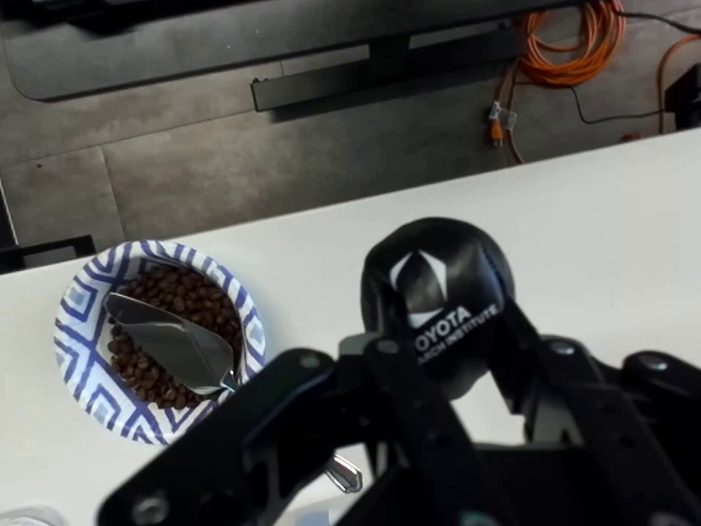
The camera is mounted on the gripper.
In terms of distance to the camera, which is greater: pixel <418, 102> or the patterned bowl seen at <73, 365>?
Probably pixel <418, 102>.
In terms of distance to the camera, which is greater: pixel <211, 38> or pixel <550, 136>?
Probably pixel <550, 136>.
In terms of distance to the camera, which is greater: pixel <509, 292> or pixel <123, 234>?
Probably pixel <123, 234>.
Checking: how far is pixel <304, 154> from my camera right now (m)?
Its depth is about 1.24 m.
Please report the distance between the lens and pixel <456, 86>. Answer in m.
It's roughly 1.20 m from the lens.
Length of the straight line joining pixel <304, 154> and the patterned bowl seen at <73, 365> (m)?
I'd say 0.92 m.
What is the true 3D distance from pixel <456, 86> to pixel <509, 292> (m)?
That's roughly 1.14 m.
Judging from the image, how far is pixel <123, 234> from pixel <418, 102> (m)?
Estimated: 0.76 m.
